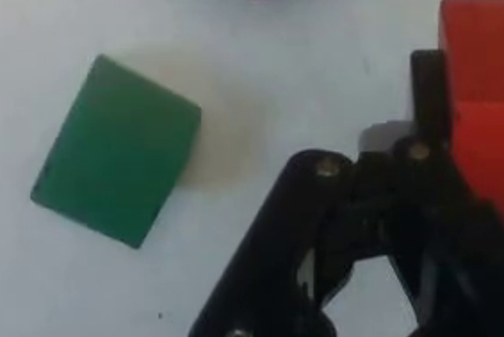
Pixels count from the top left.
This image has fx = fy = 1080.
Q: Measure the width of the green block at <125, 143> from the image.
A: The green block at <125, 143>: about 4.8 cm.
